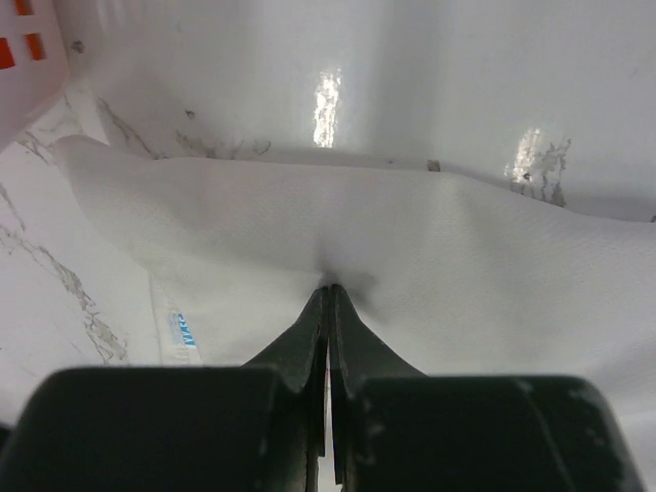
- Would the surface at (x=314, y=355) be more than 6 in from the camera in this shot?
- No
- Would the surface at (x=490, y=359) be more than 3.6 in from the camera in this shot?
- Yes
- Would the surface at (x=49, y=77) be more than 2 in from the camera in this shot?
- Yes
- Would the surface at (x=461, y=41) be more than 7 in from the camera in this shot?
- No
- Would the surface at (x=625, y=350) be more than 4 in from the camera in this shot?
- Yes
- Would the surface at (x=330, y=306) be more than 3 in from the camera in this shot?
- Yes
